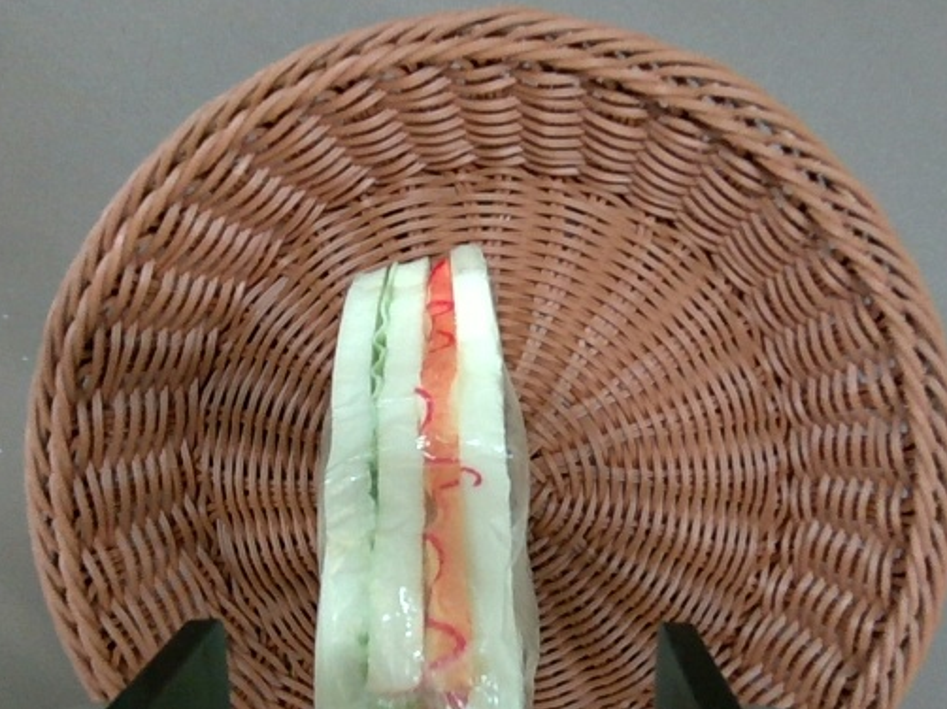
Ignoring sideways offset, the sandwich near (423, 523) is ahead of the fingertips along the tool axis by 1.7 centimetres.
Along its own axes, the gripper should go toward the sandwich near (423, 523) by 0.7 centimetres to the left and 2.0 centimetres up.
